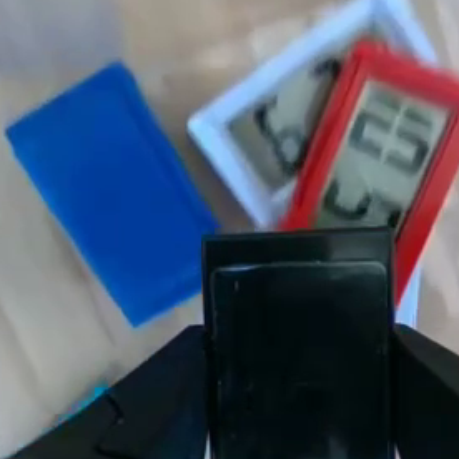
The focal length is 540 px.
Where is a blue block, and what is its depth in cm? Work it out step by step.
Pixel: (107, 187)
Endpoints: (61, 95), (184, 300)
Apparent size = sqrt((184 - 61)^2 + (300 - 95)^2) = 239 px
Real size ≈ 6.1 cm
Distance from the camera = focal length * real size / apparent size = 540 * 6.1 / 239 = 13.8 cm
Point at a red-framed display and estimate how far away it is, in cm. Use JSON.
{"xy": [388, 150], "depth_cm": 12.8}
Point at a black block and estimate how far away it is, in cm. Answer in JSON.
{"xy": [300, 398], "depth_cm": 9.7}
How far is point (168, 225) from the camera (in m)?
0.14
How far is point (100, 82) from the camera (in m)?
0.14
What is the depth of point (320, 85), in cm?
14.2
